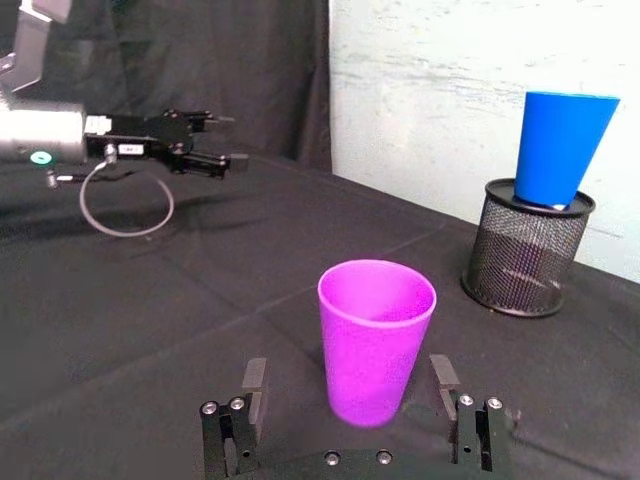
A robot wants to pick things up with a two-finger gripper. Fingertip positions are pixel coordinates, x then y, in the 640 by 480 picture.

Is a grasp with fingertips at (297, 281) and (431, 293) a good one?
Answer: No

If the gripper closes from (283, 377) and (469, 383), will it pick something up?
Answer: No

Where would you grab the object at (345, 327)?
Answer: [[298, 319], [446, 342]]

